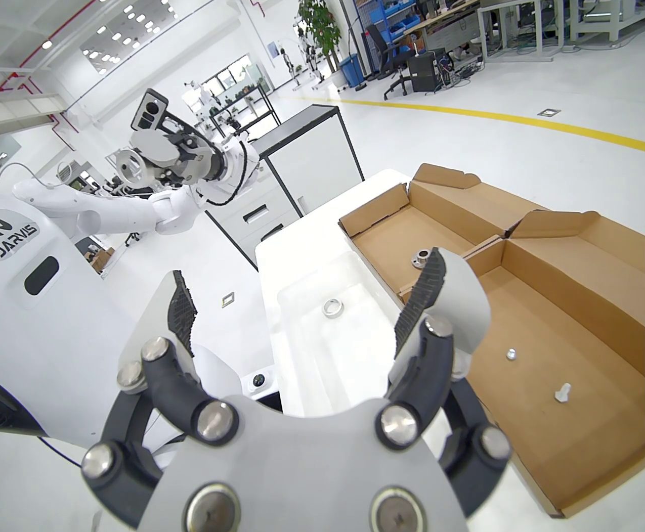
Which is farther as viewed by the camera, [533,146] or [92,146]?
[92,146]

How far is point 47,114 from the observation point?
4047 millimetres

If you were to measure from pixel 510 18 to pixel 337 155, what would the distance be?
407.7 cm

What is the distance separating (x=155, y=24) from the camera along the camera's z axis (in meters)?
4.069

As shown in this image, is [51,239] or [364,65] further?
[364,65]

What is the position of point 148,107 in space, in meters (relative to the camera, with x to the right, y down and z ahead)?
(-0.273, -0.246, 0.345)

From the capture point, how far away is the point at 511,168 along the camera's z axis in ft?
5.265

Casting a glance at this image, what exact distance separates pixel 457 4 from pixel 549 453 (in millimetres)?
4541

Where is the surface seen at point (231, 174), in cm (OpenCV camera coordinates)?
(-17.9, -17.4, 45.1)

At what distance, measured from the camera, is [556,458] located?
0.901ft

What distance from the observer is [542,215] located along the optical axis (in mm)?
432

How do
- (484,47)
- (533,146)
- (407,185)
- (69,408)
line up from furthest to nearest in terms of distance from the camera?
(484,47) > (533,146) > (407,185) > (69,408)

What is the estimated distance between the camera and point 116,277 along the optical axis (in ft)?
10.919

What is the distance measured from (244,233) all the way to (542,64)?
3541 millimetres

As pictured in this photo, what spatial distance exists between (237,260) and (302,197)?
127.1 cm

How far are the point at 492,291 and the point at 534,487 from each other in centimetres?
28.6

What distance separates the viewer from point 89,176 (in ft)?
15.655

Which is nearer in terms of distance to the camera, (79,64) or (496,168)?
(496,168)

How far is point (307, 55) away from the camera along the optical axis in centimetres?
466.2

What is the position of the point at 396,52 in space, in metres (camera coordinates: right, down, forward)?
(1.029, -3.000, 3.251)

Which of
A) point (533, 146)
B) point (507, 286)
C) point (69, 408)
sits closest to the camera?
point (69, 408)

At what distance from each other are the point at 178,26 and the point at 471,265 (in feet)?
22.213

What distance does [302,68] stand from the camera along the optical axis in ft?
16.668
